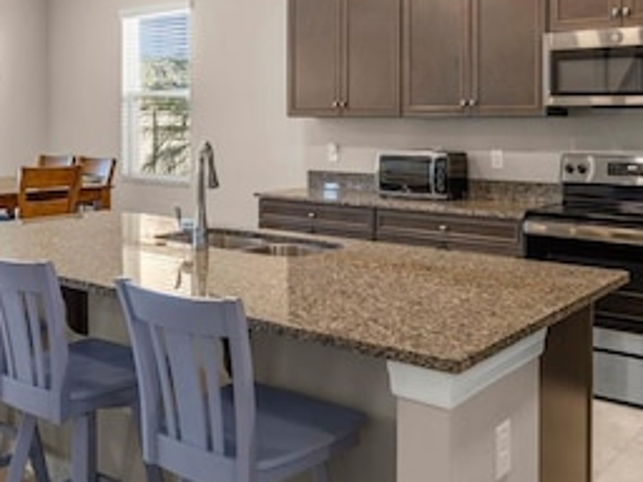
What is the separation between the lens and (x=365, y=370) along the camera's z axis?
221 cm

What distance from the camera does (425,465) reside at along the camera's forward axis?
1.73 metres

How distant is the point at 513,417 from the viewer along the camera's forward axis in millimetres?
1980

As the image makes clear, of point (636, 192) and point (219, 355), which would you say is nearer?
point (219, 355)

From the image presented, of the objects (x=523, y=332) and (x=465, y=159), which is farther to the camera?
(x=465, y=159)

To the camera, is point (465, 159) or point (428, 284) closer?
point (428, 284)

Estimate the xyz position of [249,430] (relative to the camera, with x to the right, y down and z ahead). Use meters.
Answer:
(-0.16, 0.40, 1.81)

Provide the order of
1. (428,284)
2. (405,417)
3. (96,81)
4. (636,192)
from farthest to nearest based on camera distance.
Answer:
(96,81) > (636,192) > (428,284) > (405,417)

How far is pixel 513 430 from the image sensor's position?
198 cm

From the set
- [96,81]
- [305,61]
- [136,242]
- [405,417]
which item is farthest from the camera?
[96,81]

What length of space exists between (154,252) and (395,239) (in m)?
2.07

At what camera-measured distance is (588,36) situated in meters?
4.10

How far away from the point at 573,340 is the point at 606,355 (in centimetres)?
187

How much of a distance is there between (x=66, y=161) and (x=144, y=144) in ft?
2.24

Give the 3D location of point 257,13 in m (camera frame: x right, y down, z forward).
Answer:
(-0.47, -1.65, 5.77)

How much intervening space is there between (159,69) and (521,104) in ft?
10.7

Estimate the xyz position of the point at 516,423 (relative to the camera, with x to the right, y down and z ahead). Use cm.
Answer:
(44, 41, 199)

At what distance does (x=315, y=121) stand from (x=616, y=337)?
2.45m

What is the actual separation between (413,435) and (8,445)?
2109 millimetres

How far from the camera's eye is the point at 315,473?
211 centimetres

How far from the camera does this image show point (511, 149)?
4814 millimetres

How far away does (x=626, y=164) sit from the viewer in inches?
171

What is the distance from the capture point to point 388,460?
2223mm
